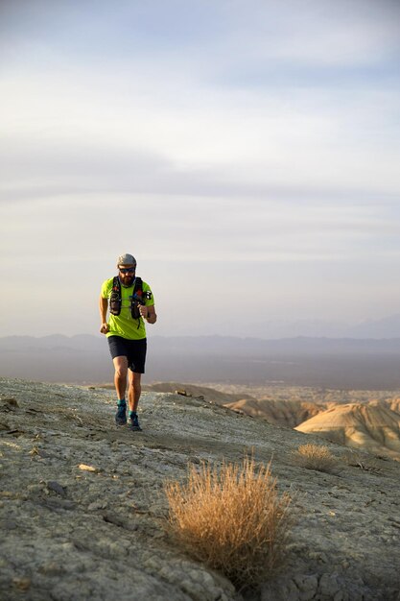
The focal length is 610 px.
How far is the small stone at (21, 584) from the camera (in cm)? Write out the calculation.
Opposite edges: (13, 583), (31, 583)
Physical span ≈ 10.8 cm
Apparent span = 31 - 13 = 18 px
Depth = focal length · physical span / apparent span = 610 · 10.8 / 18 = 366.0 cm
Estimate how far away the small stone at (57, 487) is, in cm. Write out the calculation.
Opposite edges: (46, 483), (66, 493)
Physical span ≈ 19.0 cm
Apparent span = √((66 - 46)² + (493 - 483)²) = 22 px
Depth = focal length · physical span / apparent span = 610 · 19.0 / 22 = 526.8 cm
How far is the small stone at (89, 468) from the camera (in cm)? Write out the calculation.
Opposite edges: (77, 466), (98, 470)
Physical span ≈ 19.8 cm
Apparent span = √((98 - 77)² + (470 - 466)²) = 21 px
Depth = focal length · physical span / apparent span = 610 · 19.8 / 21 = 575.1 cm
